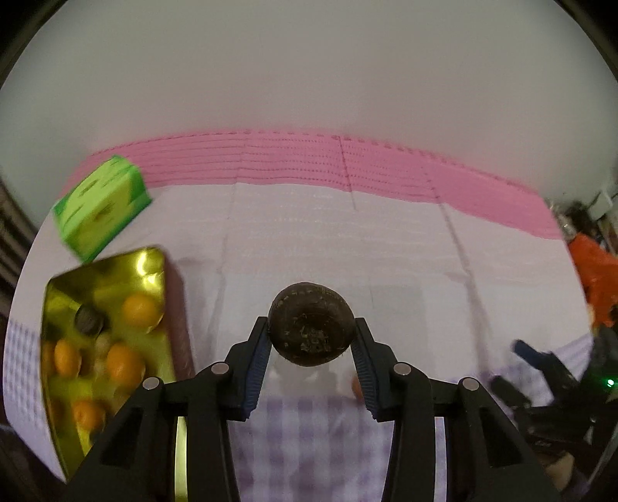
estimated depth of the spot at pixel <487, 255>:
11.2in
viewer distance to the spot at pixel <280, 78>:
11.4in
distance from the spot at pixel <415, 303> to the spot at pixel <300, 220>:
6.3in
